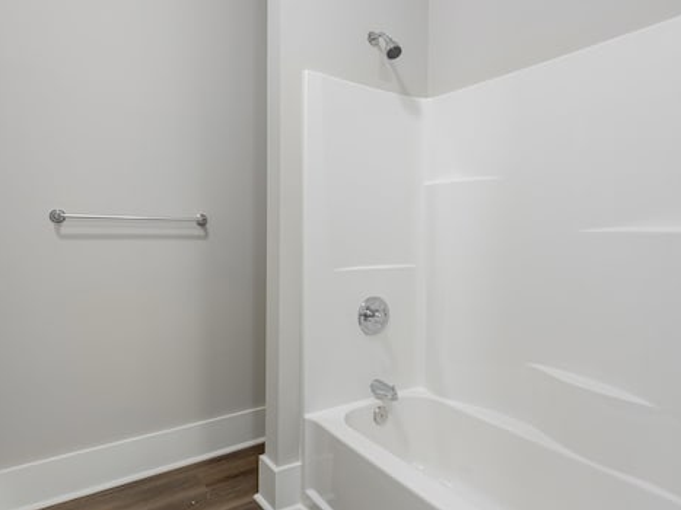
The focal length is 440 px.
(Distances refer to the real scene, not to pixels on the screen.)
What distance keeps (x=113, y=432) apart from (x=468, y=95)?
205cm

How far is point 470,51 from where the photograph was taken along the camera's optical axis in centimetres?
187

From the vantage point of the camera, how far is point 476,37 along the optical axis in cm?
184

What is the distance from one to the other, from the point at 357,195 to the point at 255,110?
2.56ft

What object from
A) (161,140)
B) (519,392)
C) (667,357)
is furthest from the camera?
(161,140)

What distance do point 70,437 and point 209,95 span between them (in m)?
1.57

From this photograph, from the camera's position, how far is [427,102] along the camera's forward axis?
200 cm

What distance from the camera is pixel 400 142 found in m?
1.94

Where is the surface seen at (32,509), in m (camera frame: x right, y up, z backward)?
(-1.17, -0.96, -1.73)

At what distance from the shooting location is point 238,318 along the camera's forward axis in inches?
85.9

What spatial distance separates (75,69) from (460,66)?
1595 millimetres

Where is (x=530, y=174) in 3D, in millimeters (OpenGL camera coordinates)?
(690, 296, -1585)

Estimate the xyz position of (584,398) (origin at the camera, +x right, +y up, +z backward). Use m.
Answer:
(0.78, -0.46, -1.42)

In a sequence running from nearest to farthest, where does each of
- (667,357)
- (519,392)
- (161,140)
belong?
(667,357) < (519,392) < (161,140)

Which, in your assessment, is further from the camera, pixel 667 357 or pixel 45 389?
pixel 45 389

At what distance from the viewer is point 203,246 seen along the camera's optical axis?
2072mm

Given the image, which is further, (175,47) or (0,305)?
(175,47)

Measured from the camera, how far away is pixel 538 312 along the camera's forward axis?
1.57m

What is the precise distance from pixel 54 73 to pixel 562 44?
1.90m

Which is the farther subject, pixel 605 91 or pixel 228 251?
pixel 228 251

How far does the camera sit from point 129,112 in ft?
6.10

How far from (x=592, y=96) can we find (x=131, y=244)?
72.1 inches

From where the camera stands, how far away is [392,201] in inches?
75.9
